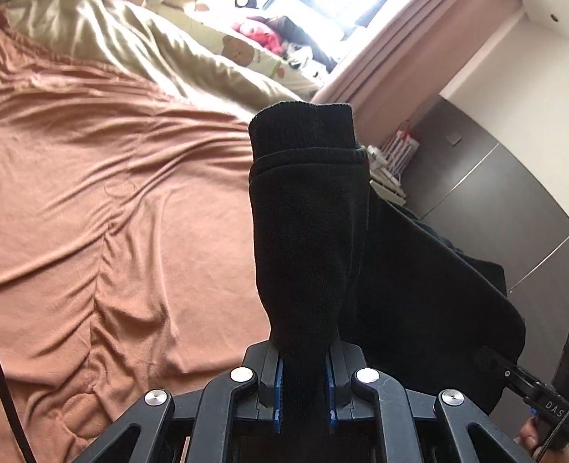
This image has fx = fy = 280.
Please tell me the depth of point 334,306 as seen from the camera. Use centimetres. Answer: 8.8
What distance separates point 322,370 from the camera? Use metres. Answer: 0.086
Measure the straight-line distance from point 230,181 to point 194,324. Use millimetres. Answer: 355
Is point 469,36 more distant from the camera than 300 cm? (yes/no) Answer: no
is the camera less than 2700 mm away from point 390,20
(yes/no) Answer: yes
